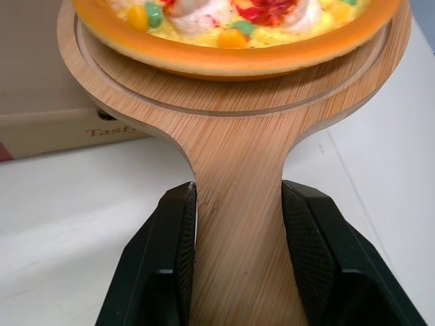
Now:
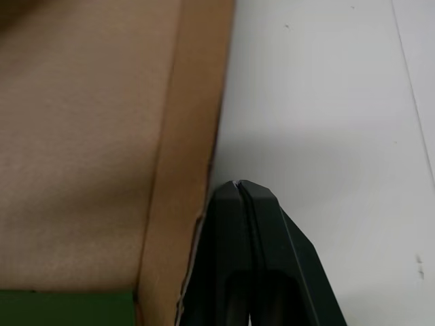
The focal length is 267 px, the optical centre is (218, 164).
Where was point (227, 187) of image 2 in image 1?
on the gripper
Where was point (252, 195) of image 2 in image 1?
on the gripper
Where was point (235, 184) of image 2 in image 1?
on the gripper
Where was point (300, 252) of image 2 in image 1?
on the gripper
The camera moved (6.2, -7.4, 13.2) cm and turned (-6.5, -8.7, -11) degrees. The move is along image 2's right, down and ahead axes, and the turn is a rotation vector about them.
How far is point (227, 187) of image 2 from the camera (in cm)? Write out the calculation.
Same point in image 1: it moves with the camera, so can't triangulate
Depth by eye ≈ 8.0 cm
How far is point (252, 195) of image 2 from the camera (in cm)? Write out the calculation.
Same point in image 1: it moves with the camera, so can't triangulate
Depth by eye ≈ 7.4 cm
